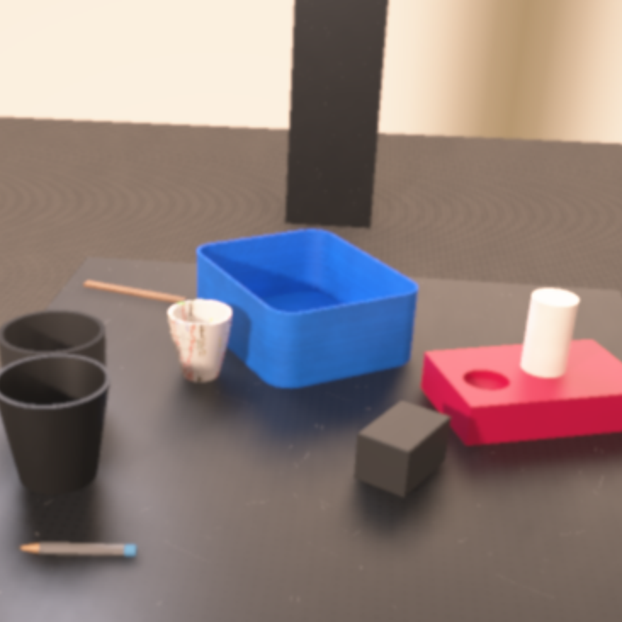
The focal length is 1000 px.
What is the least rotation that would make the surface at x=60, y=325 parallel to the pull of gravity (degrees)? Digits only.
1
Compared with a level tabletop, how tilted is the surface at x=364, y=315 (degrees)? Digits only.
90
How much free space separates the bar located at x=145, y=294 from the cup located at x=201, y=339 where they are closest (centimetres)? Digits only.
15.3
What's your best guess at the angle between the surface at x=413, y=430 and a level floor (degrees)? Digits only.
0
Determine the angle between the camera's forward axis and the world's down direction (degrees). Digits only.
67
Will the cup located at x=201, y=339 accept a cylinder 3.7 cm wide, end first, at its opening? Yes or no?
yes
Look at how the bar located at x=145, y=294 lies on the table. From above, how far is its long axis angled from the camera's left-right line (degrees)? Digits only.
19
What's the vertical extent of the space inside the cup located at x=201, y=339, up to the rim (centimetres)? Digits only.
5.7
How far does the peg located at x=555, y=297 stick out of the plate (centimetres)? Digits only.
6.9
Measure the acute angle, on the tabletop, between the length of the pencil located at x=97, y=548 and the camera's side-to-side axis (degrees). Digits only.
3
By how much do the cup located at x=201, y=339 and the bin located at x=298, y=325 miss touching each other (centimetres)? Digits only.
2.1
